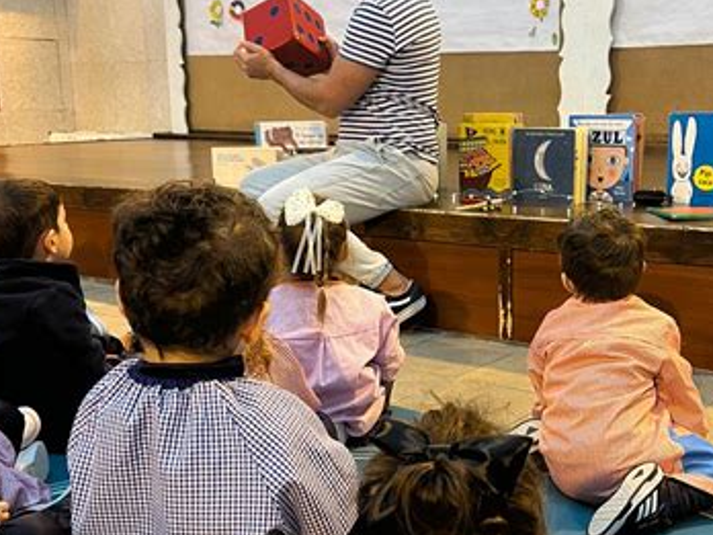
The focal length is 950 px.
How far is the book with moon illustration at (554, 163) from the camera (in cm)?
312.9
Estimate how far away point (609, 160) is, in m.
3.066
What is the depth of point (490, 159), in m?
3.312
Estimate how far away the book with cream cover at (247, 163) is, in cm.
353.9
